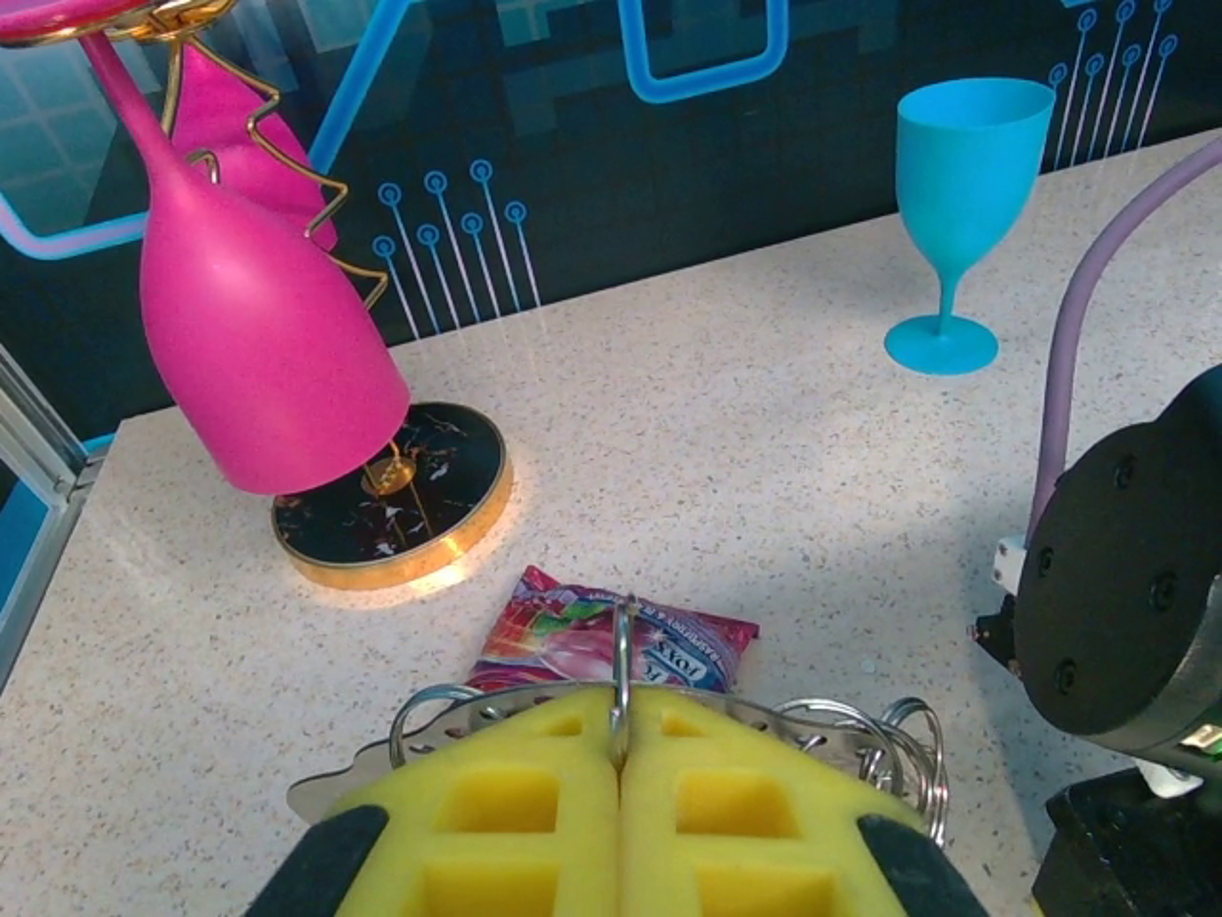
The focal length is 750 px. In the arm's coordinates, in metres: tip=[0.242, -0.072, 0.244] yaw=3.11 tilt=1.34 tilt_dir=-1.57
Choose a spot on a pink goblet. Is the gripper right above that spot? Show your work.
Pink goblet: pixel (256, 344)
Where the gripper would land: below the picture
Offset right in the picture ~ -0.136 m
Offset up in the picture ~ 0.175 m
Picture right, in the arm's axes = (cos(yaw), sin(yaw)) = (cos(3.11), sin(3.11)) = (-1.000, 0.032)
Picture up, in the arm's axes = (-sin(yaw), cos(yaw)) = (-0.032, -1.000)
Move = offset right * picture right + offset up * picture up = -0.136 * (-1.000, 0.032) + 0.175 * (-0.032, -1.000) = (0.130, -0.179) m
Goal = tip + move = (0.242, -0.072) + (0.130, -0.179) = (0.372, -0.251) m
Distance to move = sqrt(0.130**2 + (-0.179)**2) = 0.221 m
Lined up (within 0.02 m)? 0.221 >= 0.02, so no
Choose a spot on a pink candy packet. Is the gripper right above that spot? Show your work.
Pink candy packet: pixel (573, 631)
Where the gripper would land: below the picture
Offset right in the picture ~ -0.051 m
Offset up in the picture ~ 0.171 m
Picture right, in the arm's axes = (cos(yaw), sin(yaw)) = (cos(3.11), sin(3.11)) = (-1.000, 0.032)
Picture up, in the arm's axes = (-sin(yaw), cos(yaw)) = (-0.032, -1.000)
Move = offset right * picture right + offset up * picture up = -0.051 * (-1.000, 0.032) + 0.171 * (-0.032, -1.000) = (0.046, -0.173) m
Goal = tip + move = (0.242, -0.072) + (0.046, -0.173) = (0.288, -0.245) m
Distance to move = sqrt(0.046**2 + (-0.173)**2) = 0.179 m
Lined up (within 0.02 m)? 0.179 >= 0.02, so no
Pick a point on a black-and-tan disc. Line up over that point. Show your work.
Black-and-tan disc: pixel (394, 501)
Where the gripper would land: below the picture
Offset right in the picture ~ -0.174 m
Offset up in the picture ~ 0.288 m
Picture right, in the arm's axes = (cos(yaw), sin(yaw)) = (cos(3.11), sin(3.11)) = (-1.000, 0.032)
Picture up, in the arm's axes = (-sin(yaw), cos(yaw)) = (-0.032, -1.000)
Move = offset right * picture right + offset up * picture up = -0.174 * (-1.000, 0.032) + 0.288 * (-0.032, -1.000) = (0.165, -0.294) m
Goal = tip + move = (0.242, -0.072) + (0.165, -0.294) = (0.407, -0.366) m
Distance to move = sqrt(0.165**2 + (-0.294)**2) = 0.337 m
Lined up before the move (within 0.02 m)? 0.337 >= 0.02, so no
